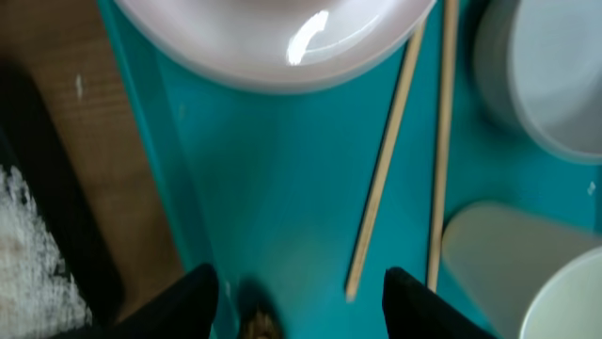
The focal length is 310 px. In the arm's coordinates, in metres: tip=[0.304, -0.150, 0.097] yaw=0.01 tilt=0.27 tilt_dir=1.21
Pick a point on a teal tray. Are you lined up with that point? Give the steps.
Teal tray: pixel (261, 159)
Going straight down, the gripper lands at: (284, 190)
Error right in the picture ≈ -0.014 m
Error up in the picture ≈ 0.020 m
Picture right, in the arm's axes = (cos(yaw), sin(yaw)) = (cos(0.01), sin(0.01)) = (1.000, 0.010)
Picture up, in the arm's axes = (-sin(yaw), cos(yaw)) = (-0.010, 1.000)
Move = error right × picture right + error up × picture up = -0.014 × (1.000, 0.010) + 0.020 × (-0.010, 1.000) = (-0.014, 0.020) m
Target = tip + move = (0.304, -0.150) + (-0.014, 0.020) = (0.290, -0.130) m
Distance to move = √((-0.014)² + 0.020²) = 0.024 m
Lined up (within 0.02 m)? 0.024 ≥ 0.02, so no
